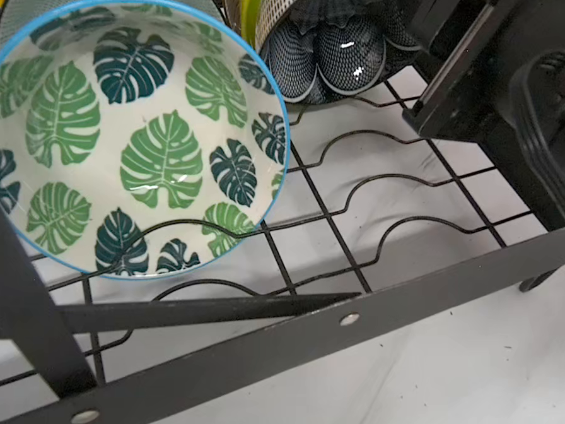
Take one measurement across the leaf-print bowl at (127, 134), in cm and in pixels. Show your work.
Physical size ≈ 12.2 cm
Edges: (64, 6), (201, 267)
Size in pixels = √((201 - 64)² + (267 - 6)²) = 295 px
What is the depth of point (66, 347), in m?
0.112
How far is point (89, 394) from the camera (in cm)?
12.8
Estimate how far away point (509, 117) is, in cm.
16.8
